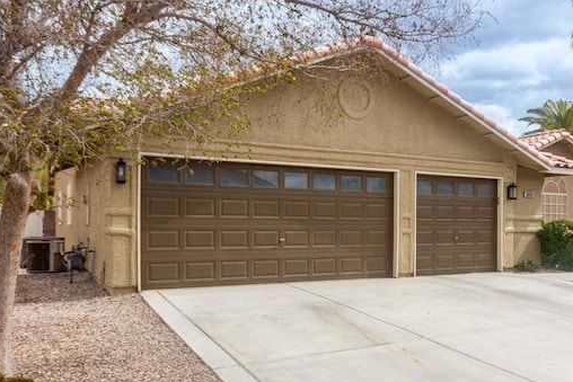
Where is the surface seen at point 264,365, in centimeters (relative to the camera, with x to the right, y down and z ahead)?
(-23, 185, 514)

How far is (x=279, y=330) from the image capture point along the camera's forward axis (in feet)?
21.0

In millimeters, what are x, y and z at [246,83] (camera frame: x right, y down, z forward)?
(-492, -1321, 5931)

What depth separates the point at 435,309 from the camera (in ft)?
25.6

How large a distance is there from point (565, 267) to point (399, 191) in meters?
5.51

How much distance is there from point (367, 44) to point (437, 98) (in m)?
4.78

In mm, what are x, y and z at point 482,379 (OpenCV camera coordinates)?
(1977, 1901, 4858)

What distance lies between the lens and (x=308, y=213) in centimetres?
1004

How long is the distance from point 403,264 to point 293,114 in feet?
13.9

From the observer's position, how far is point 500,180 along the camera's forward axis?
39.8 ft

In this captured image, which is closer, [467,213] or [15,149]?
[15,149]

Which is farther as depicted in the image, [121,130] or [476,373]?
[476,373]

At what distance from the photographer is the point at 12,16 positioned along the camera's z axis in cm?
402

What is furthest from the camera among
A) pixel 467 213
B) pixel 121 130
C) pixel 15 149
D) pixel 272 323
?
pixel 467 213

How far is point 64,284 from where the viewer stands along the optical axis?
984cm

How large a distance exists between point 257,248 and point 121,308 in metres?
2.90

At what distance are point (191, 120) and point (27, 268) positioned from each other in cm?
883

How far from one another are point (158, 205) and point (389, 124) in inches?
208

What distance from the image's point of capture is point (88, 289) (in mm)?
9211

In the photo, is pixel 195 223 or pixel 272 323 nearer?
pixel 272 323

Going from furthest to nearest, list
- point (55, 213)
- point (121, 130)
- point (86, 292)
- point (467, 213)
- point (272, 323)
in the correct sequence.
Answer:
point (55, 213), point (467, 213), point (86, 292), point (272, 323), point (121, 130)

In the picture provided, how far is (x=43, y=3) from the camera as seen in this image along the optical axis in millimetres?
4224

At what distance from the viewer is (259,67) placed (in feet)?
18.3
